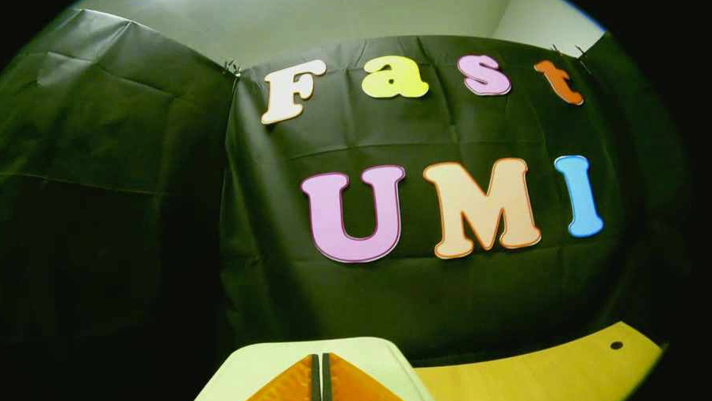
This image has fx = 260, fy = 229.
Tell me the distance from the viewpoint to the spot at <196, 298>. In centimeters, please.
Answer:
Somewhere near 60.4 cm.
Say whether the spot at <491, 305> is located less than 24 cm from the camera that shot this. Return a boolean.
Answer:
False
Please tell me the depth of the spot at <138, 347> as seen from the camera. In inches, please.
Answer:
Around 13.3 in.
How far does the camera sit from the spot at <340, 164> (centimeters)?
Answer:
I'd estimate 75.3 cm.
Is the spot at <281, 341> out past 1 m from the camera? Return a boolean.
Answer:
False
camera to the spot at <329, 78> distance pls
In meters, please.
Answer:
I'd estimate 0.825 m.
